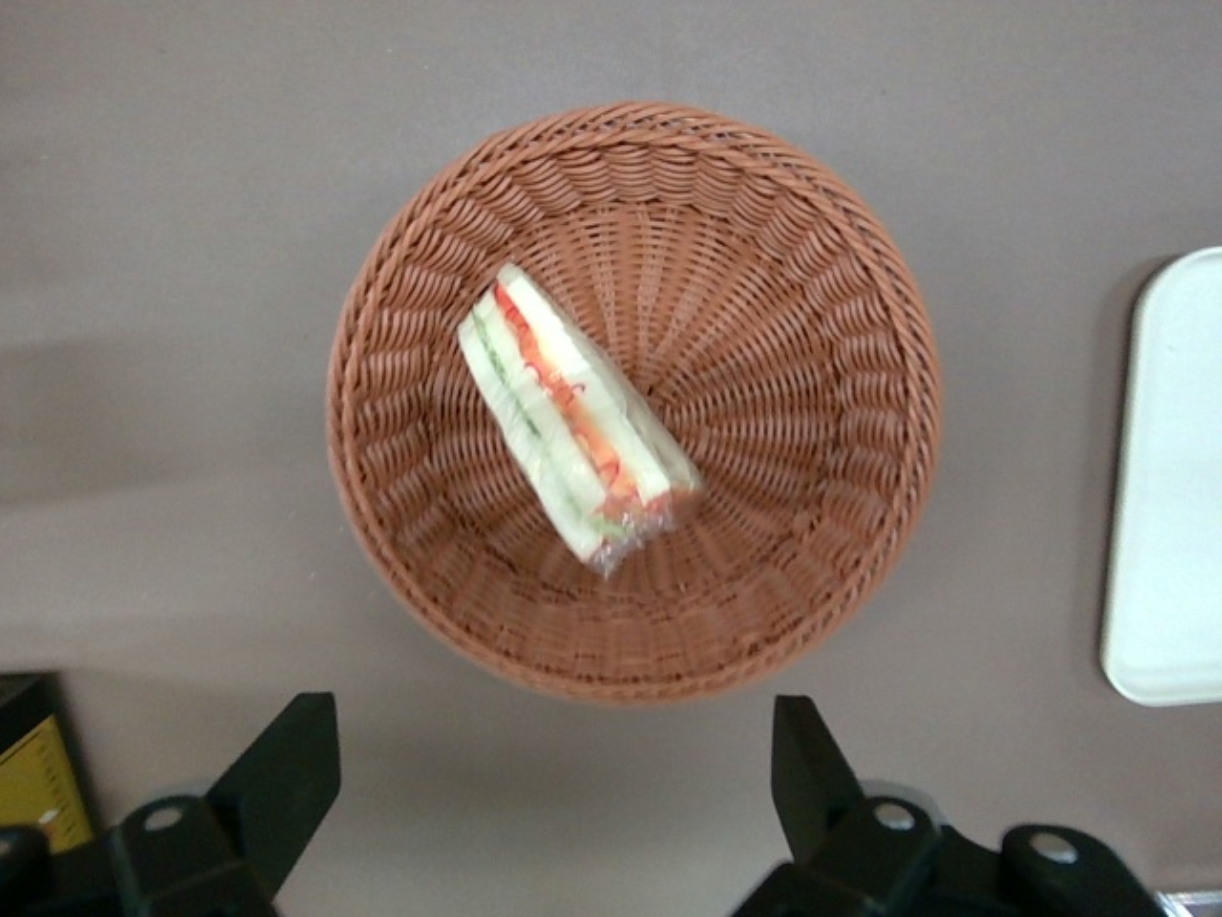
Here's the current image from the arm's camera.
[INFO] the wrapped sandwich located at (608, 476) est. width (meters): 0.057
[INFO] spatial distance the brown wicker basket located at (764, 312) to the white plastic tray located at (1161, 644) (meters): 0.320
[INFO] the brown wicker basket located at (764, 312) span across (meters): 0.285
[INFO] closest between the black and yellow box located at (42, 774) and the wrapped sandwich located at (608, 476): wrapped sandwich
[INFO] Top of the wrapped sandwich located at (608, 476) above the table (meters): 0.133
